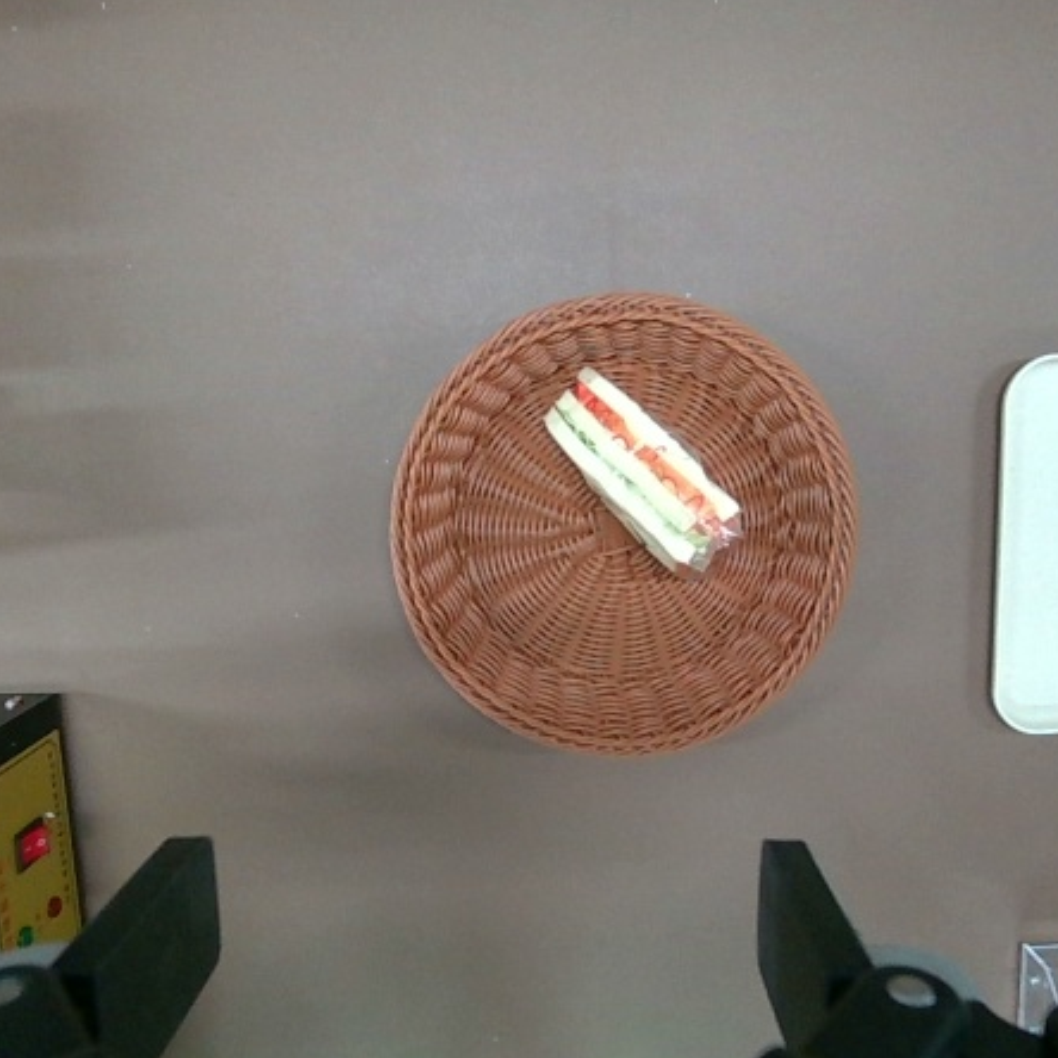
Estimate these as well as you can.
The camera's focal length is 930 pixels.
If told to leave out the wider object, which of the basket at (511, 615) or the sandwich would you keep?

The sandwich

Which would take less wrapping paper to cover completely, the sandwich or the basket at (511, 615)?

The sandwich

